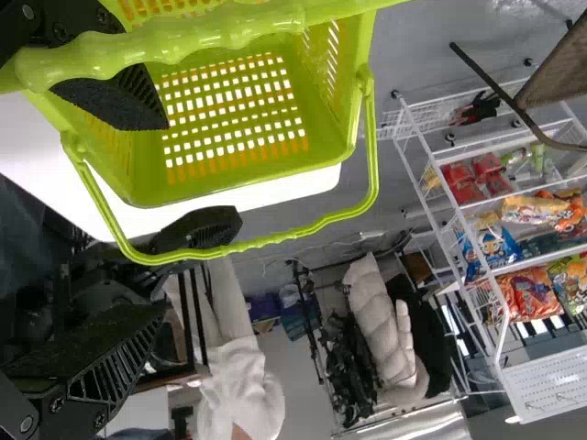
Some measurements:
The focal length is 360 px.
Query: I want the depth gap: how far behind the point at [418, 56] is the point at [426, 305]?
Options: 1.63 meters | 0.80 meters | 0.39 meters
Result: 1.63 meters
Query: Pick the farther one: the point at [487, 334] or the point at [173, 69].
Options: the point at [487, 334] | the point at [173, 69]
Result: the point at [487, 334]
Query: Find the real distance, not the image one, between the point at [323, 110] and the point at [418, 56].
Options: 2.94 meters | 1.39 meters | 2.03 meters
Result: 1.39 meters
